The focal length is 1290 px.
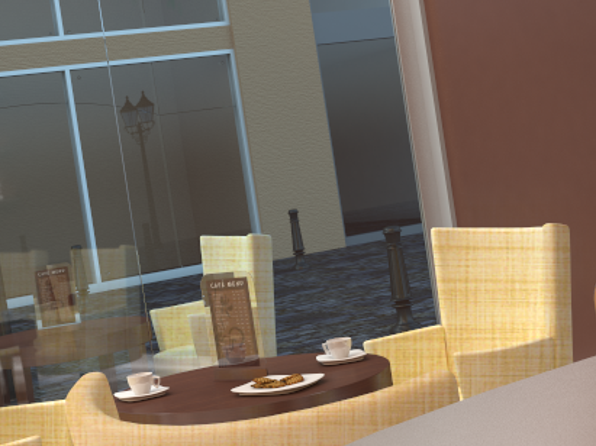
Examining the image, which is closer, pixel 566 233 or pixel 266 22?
pixel 566 233

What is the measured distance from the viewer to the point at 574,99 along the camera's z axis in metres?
5.56

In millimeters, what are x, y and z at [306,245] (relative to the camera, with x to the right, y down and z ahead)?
(39, 106, 6097)

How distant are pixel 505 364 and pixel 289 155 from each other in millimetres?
2373

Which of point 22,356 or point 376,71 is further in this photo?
point 376,71

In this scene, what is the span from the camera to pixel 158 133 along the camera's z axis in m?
5.74

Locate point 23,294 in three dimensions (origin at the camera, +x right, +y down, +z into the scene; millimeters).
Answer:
(-1164, 305, 5411)

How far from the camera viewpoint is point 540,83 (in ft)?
18.8

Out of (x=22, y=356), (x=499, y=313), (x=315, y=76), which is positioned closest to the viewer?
(x=499, y=313)

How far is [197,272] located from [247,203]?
0.41 meters

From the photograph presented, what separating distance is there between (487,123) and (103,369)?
2.12 meters

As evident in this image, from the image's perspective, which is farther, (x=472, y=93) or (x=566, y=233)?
(x=472, y=93)

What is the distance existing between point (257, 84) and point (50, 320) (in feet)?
4.85

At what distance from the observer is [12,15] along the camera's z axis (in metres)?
5.43

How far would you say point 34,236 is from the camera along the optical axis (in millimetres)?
5439

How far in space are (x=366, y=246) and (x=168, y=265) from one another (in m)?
1.05

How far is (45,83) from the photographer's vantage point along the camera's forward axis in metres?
5.49

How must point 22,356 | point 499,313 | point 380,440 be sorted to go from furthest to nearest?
point 22,356, point 499,313, point 380,440

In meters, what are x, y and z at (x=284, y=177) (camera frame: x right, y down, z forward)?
(-0.06, -0.22, 6.05)

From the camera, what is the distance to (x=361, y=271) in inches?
246

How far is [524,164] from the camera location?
5.91 m

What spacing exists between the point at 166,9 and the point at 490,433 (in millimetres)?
5076

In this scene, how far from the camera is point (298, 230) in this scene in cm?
608
